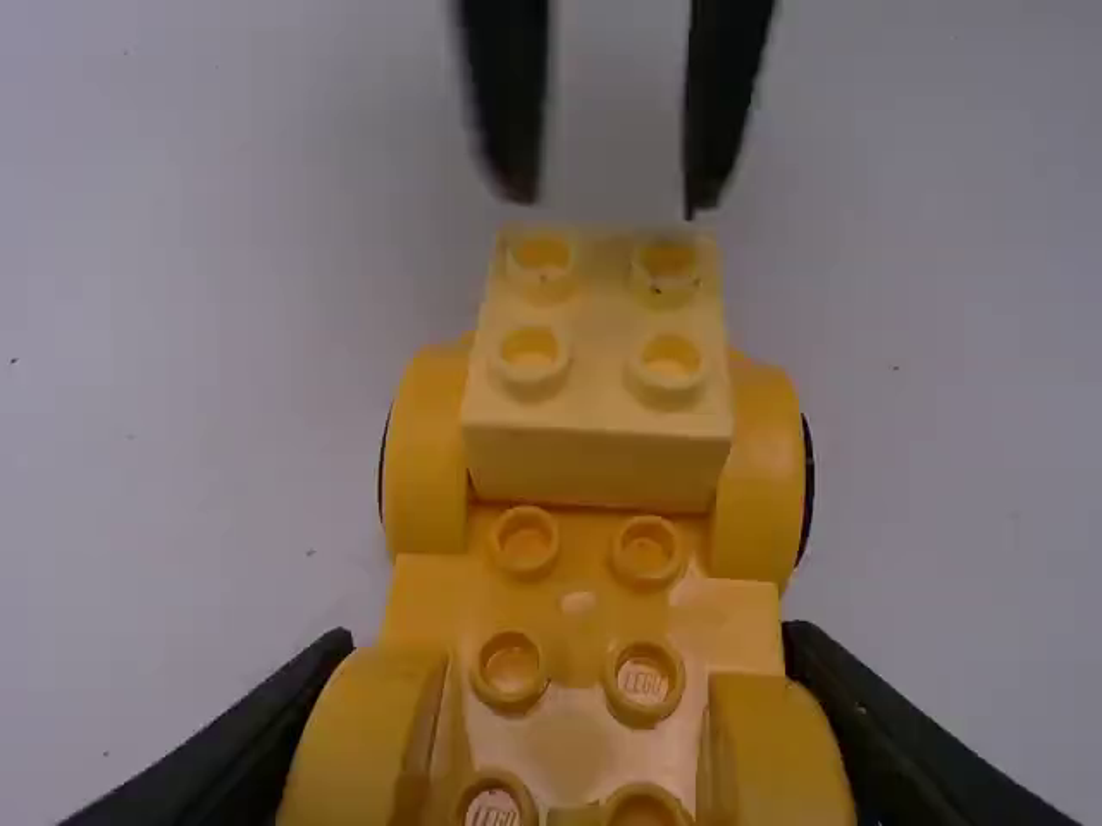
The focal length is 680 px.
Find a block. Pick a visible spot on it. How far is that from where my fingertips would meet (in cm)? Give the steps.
Where the fingertips would meet: at (569, 663), depth ~ 9.5 cm
Block: at (598, 388), depth ~ 8.2 cm
Forward = object depth - fingertip depth = 8.2 - 9.5 = -1.3 cm
Right of the fingertips ~ 0.3 cm
Down from the fingertips ~ -3.8 cm
Total distance = sqrt(forward**2 + right**2 + down**2) = sqrt((-1.3)**2 + 0.3**2 + (-3.8)**2) = 4.0 cm
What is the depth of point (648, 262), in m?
0.091
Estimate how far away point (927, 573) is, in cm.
11.3
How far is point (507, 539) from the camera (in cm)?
9.0
